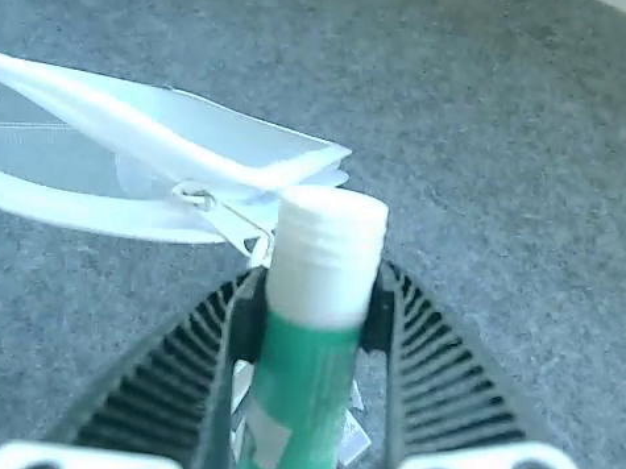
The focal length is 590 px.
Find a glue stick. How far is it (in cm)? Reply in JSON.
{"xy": [330, 229], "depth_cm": 11.2}
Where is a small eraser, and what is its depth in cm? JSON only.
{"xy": [356, 441], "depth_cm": 25.9}
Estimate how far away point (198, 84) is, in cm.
41.1
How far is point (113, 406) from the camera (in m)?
0.085
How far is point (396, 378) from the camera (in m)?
0.092
